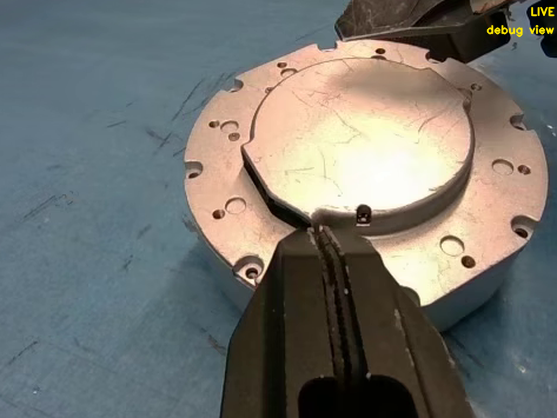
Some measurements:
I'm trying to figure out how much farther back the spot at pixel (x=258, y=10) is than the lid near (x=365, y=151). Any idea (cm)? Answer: 22.0 cm.
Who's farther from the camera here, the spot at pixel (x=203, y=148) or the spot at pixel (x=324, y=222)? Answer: The spot at pixel (x=203, y=148).
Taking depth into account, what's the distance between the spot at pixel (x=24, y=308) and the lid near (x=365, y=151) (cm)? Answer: 11.2 cm.
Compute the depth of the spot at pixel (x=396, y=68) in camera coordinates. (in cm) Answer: 13.8 cm.
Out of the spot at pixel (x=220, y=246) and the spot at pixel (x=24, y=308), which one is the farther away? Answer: The spot at pixel (x=24, y=308).
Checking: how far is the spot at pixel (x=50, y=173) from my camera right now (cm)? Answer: 19.5 cm.
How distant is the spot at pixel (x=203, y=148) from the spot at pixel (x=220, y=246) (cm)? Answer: 3.4 cm.
